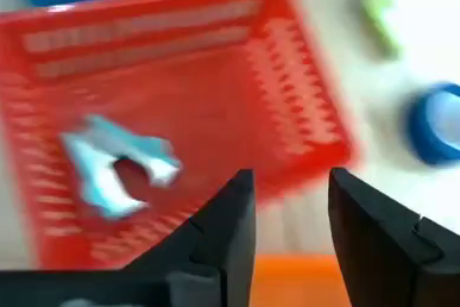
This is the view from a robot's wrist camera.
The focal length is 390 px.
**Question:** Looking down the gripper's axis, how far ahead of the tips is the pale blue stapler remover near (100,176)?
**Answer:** About 0.08 m.

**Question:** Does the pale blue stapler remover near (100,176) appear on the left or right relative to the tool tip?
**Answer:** Left.

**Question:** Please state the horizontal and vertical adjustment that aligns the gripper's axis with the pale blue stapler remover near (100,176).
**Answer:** 0.09 m to the left and 0.04 m down.

